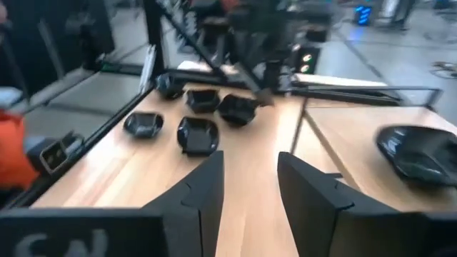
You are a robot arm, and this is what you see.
Question: is the glossy black mini plate located at (197, 129) thinner than 2 in across
[1] No
[2] Yes
Answer: 1

Question: The glossy black mini plate located at (197, 129) or the round glossy black plate located at (203, 100): which one is nearer the camera?
[1] the round glossy black plate
[2] the glossy black mini plate
Answer: 2

